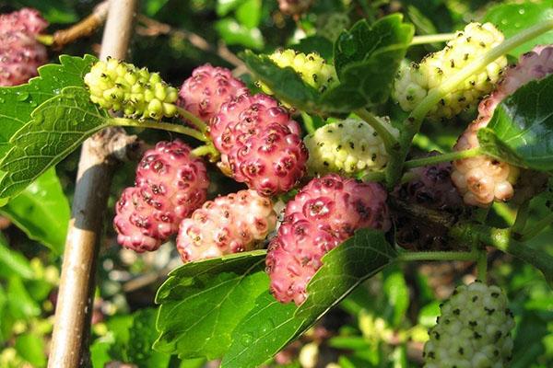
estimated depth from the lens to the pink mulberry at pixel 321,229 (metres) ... 0.17
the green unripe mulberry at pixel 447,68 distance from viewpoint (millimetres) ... 174
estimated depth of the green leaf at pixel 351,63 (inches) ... 6
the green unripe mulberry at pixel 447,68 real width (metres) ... 0.01
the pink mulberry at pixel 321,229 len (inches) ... 1
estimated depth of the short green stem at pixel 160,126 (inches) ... 7
